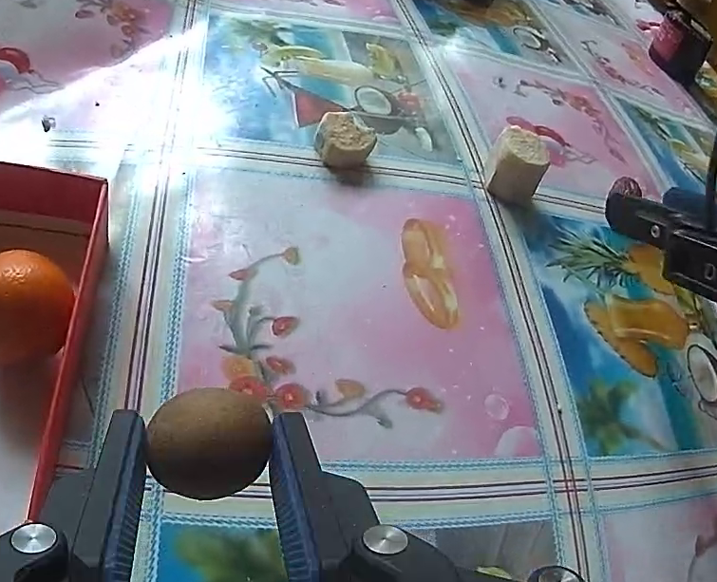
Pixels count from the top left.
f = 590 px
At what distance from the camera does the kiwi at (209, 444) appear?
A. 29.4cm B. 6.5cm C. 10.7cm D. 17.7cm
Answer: C.
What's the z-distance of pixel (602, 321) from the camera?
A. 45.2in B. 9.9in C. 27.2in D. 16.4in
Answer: B.
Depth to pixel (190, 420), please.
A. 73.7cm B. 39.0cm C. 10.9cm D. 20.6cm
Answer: C.
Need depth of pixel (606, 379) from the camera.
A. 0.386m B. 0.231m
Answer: B.
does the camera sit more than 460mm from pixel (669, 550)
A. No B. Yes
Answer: A.
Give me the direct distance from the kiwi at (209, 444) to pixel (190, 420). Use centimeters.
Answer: 0.6cm
